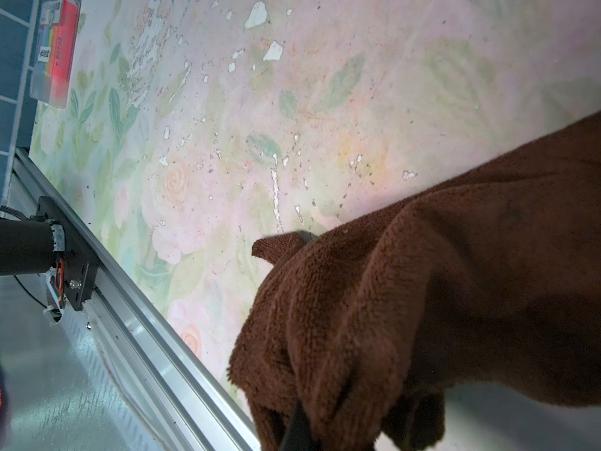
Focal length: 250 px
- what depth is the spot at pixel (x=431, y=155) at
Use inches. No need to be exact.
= 5
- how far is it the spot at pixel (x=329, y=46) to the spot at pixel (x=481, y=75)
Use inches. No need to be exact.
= 4
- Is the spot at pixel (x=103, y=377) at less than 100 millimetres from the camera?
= No.
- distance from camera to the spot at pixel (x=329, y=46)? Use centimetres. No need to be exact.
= 16
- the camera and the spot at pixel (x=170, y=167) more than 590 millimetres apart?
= No.
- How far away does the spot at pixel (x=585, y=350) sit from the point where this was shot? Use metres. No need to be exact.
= 0.09
